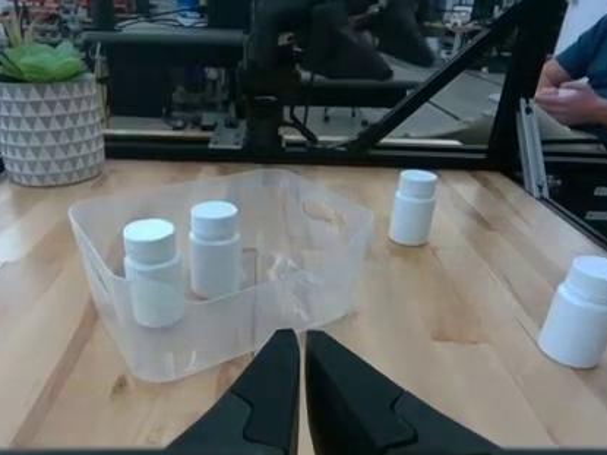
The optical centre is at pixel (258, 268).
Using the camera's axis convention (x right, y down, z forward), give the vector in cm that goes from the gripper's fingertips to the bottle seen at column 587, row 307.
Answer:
(20.9, 0.7, 20.4)
